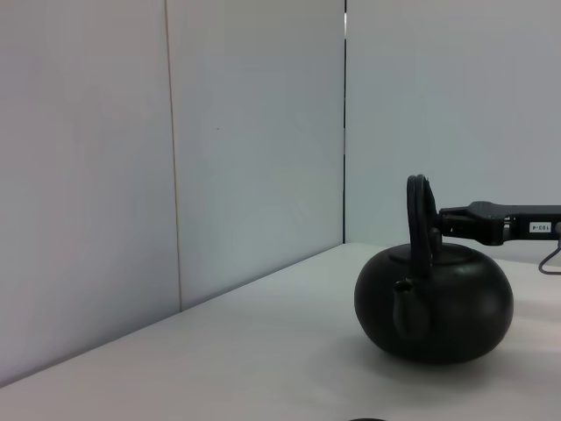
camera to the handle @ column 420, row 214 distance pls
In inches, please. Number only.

16.8

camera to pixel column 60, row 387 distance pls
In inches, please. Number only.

17.9

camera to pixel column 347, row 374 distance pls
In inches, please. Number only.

18.0

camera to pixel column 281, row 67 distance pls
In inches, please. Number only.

29.7

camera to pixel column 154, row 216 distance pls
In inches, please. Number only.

23.2

